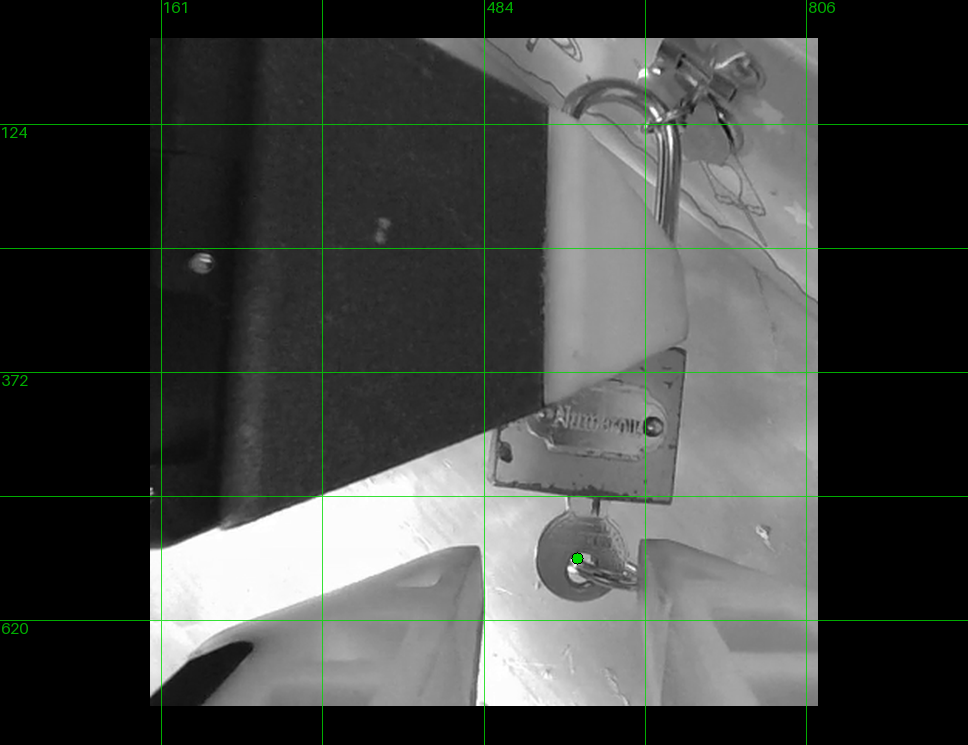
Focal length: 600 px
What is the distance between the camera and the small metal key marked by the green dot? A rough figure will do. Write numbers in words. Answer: Nine centimetres.
